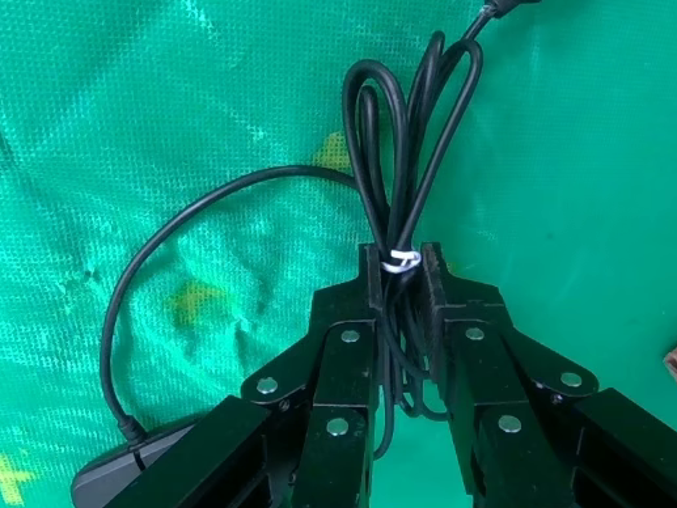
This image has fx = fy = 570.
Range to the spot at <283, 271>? Around 16 centimetres.
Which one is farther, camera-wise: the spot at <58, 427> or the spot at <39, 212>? Looks like the spot at <58, 427>.
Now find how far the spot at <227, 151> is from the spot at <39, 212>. Approximately 5 centimetres.
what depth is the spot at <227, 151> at The camera is 14 centimetres from the spot at <227, 151>.
